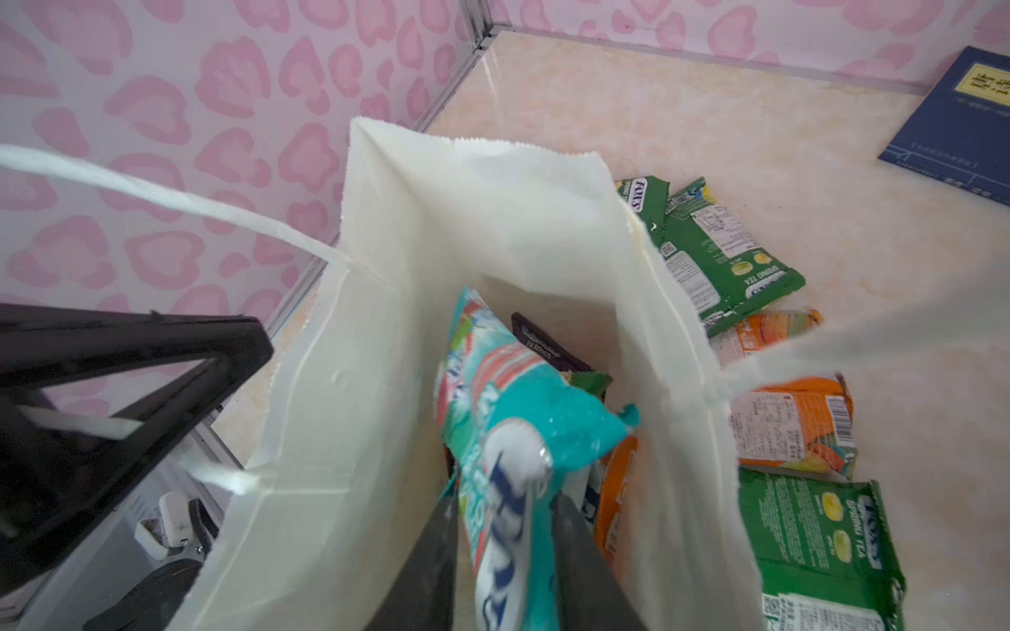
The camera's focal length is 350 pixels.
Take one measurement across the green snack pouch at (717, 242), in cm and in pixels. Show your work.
True size ≈ 14.7 cm
Endpoints: (684, 188), (758, 309)
Size in pixels = √((758 - 684)² + (309 - 188)²) = 142 px
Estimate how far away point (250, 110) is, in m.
0.43
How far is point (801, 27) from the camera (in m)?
0.41
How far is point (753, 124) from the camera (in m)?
0.41
